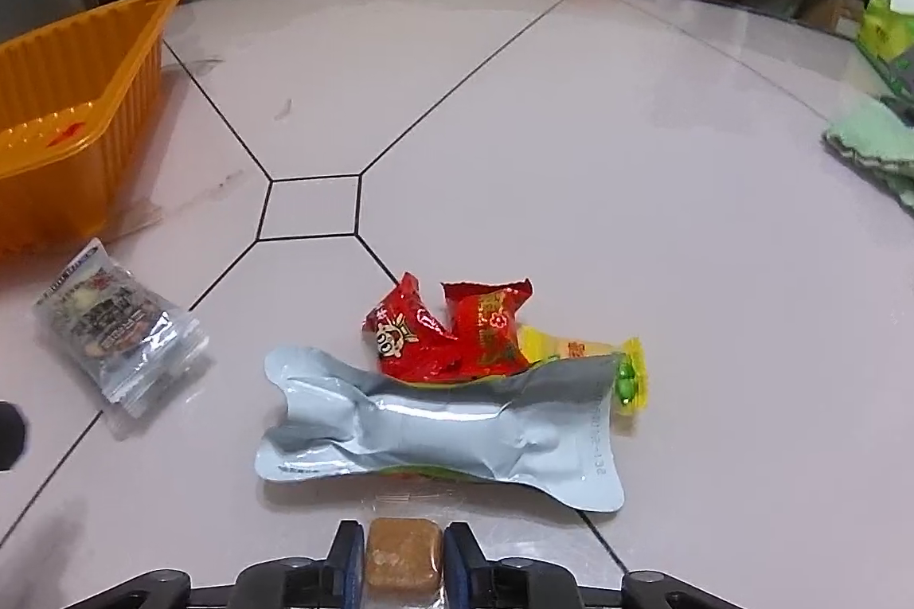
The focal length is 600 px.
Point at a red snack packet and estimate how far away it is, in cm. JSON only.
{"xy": [415, 348], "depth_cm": 20.0}
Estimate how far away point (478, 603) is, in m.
0.096
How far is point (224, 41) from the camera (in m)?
0.397
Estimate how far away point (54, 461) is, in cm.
19.9
